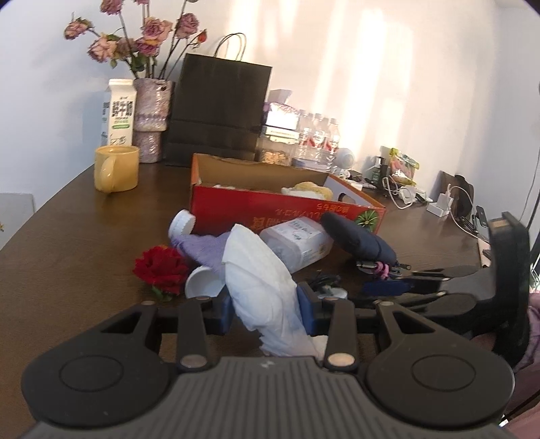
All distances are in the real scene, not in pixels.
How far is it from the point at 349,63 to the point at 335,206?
28.71 inches

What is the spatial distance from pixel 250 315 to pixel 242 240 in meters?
0.04

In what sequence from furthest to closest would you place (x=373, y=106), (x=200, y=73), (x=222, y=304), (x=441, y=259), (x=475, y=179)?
(x=475, y=179) > (x=373, y=106) > (x=200, y=73) > (x=441, y=259) > (x=222, y=304)

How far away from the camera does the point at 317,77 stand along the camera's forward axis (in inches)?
30.44

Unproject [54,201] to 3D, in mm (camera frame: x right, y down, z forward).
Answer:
(-388, -45, 332)

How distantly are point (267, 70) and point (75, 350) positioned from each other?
0.74 metres

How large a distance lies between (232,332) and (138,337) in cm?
15.0

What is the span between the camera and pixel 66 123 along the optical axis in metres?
0.58

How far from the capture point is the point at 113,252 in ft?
0.86

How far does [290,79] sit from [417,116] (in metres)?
0.66

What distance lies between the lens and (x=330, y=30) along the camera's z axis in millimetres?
696

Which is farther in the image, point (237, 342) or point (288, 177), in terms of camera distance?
point (288, 177)

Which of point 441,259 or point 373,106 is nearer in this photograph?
point 441,259

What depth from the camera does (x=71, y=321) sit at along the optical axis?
158 millimetres

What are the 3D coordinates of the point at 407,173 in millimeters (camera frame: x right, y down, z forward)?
(638, -242, 1024)

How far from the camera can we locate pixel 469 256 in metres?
0.51

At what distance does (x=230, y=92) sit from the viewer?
24.60 inches

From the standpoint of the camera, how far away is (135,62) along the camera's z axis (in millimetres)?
498

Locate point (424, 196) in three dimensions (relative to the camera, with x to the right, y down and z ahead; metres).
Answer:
(0.737, -0.138, 1.033)

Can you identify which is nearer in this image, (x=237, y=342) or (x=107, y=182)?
(x=237, y=342)

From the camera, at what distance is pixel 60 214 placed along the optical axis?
0.984 ft

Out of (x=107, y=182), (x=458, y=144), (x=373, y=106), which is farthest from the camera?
(x=458, y=144)

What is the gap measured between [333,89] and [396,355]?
0.94 meters
